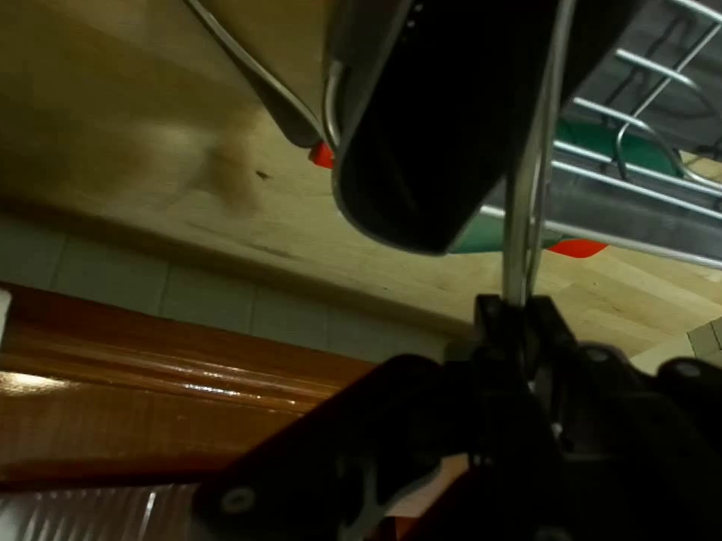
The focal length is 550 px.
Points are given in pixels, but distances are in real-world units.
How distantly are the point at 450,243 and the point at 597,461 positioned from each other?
11.1 centimetres

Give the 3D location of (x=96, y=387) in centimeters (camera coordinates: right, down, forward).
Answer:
(-13.3, 5.9, 29.2)

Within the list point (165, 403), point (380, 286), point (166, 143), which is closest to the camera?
point (165, 403)

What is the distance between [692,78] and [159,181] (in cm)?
33.9

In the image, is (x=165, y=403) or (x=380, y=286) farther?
(x=380, y=286)

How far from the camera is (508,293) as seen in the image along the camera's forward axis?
0.158 m

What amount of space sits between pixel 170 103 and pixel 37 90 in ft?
0.233

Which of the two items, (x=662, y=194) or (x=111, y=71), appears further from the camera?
(x=111, y=71)

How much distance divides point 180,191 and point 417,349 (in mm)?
284

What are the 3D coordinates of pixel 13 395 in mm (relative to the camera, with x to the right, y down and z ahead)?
(-175, 64, 298)

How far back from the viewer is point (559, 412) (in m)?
0.128

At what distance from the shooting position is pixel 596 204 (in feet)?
0.882

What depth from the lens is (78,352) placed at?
28.2 cm

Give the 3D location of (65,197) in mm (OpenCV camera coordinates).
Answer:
(-207, -52, 412)

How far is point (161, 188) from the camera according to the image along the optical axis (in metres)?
0.402

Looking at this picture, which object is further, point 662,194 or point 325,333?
point 325,333

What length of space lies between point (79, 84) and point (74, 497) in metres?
0.281

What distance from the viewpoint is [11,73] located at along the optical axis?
0.323m

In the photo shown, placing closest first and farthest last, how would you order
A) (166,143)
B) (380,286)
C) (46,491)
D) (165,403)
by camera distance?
(165,403) < (166,143) < (46,491) < (380,286)

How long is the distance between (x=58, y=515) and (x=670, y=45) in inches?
18.81

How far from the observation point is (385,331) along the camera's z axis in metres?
0.560

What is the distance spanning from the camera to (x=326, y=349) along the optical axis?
0.528m

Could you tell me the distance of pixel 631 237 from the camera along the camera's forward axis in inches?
10.14
